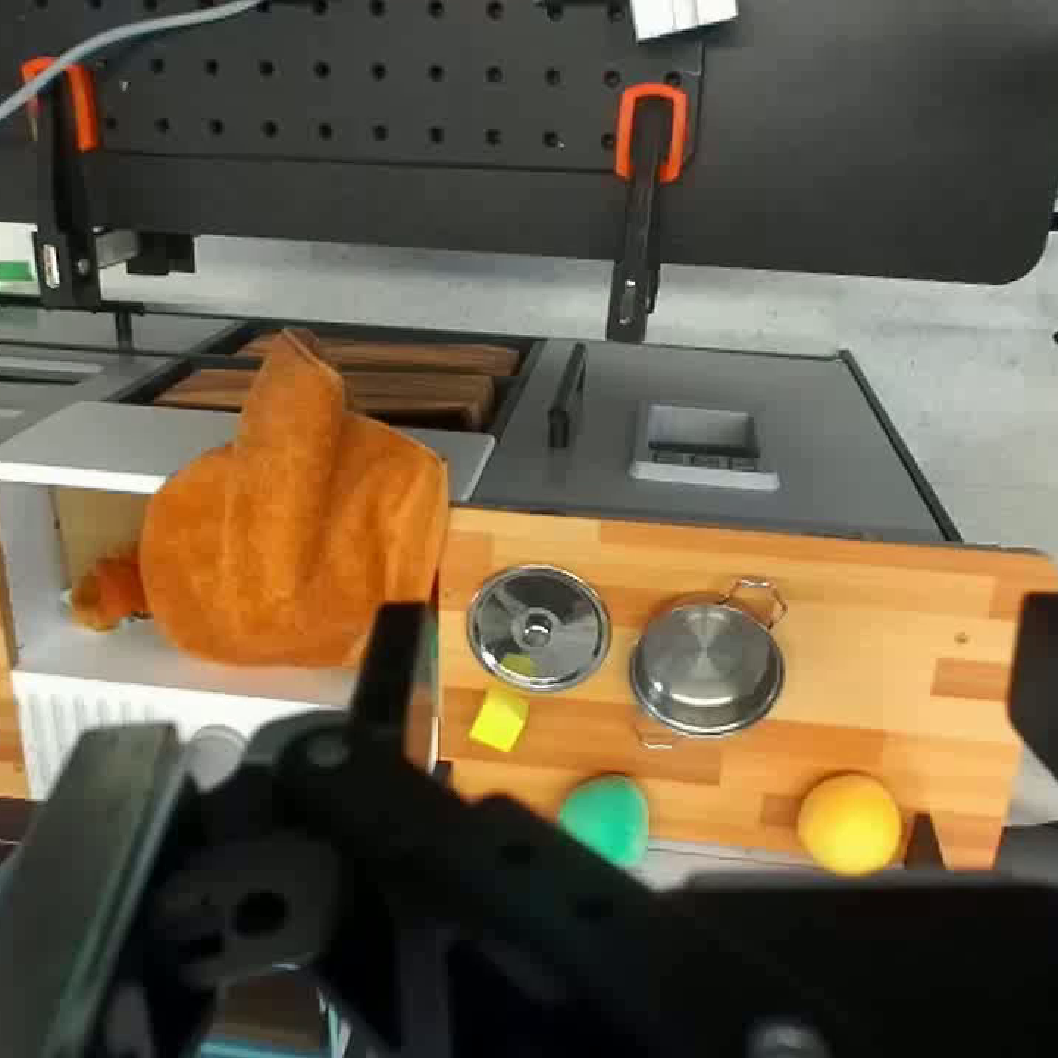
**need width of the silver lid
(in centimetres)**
9.8 cm

